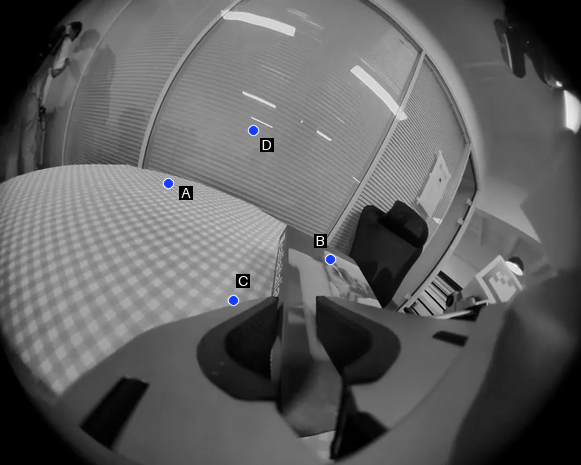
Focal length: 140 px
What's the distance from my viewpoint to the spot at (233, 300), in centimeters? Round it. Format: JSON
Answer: {"result_cm": 15}
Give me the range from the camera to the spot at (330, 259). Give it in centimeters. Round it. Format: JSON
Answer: {"result_cm": 18}
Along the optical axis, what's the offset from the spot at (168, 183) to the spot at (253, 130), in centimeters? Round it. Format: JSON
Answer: {"result_cm": 16}
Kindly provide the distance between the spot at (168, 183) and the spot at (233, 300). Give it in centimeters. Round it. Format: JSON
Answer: {"result_cm": 43}
